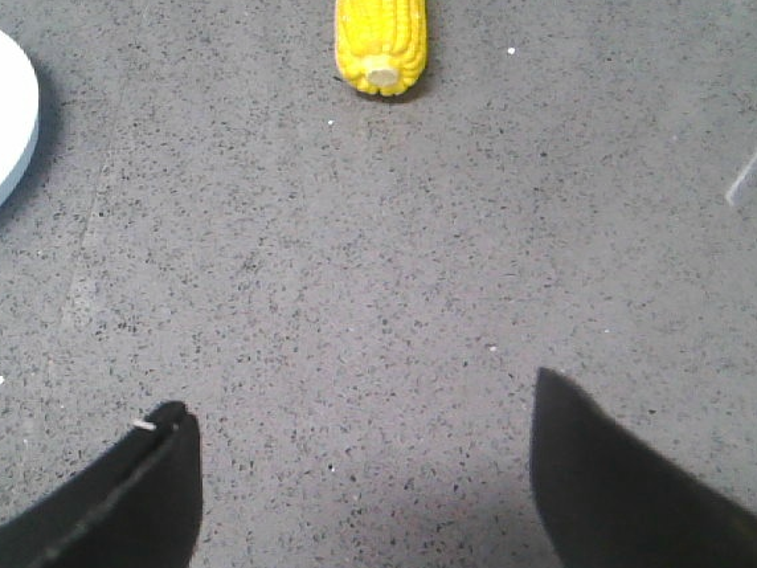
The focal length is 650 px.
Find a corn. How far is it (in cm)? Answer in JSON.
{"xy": [380, 3], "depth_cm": 35.2}
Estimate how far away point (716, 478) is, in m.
0.268
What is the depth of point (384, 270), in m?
0.317
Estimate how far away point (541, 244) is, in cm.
32.5
